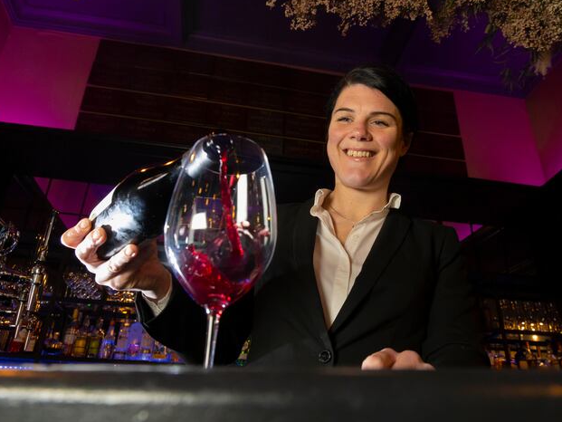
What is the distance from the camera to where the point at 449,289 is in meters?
1.01

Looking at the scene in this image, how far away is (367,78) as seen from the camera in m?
1.16

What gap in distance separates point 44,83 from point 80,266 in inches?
53.9

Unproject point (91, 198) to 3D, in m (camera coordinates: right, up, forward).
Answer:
(-1.68, 0.11, 4.30)

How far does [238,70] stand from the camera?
12.4 feet

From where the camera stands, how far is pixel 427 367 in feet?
1.70

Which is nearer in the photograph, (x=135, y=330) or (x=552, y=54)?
(x=552, y=54)

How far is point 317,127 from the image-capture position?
367cm

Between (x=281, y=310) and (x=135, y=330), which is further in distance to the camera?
(x=135, y=330)

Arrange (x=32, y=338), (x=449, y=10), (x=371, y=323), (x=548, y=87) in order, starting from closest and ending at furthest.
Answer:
(x=371, y=323), (x=449, y=10), (x=32, y=338), (x=548, y=87)

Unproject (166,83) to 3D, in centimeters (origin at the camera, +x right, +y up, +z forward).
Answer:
(-87, 96, 361)

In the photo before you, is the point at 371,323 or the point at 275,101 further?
the point at 275,101

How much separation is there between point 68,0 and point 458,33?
2867 mm

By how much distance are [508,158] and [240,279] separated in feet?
12.8

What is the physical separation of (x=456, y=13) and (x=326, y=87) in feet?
7.87

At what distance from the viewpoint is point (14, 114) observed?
3.30 metres

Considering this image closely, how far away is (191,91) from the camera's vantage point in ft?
11.9

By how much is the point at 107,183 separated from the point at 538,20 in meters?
3.13

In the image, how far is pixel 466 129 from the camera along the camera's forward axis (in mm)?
3980

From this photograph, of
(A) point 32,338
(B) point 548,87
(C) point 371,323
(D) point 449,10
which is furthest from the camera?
(B) point 548,87

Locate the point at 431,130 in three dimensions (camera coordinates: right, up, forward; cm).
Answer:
(124, 66, 388)

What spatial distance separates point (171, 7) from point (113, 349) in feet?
8.00

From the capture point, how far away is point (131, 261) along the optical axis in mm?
643
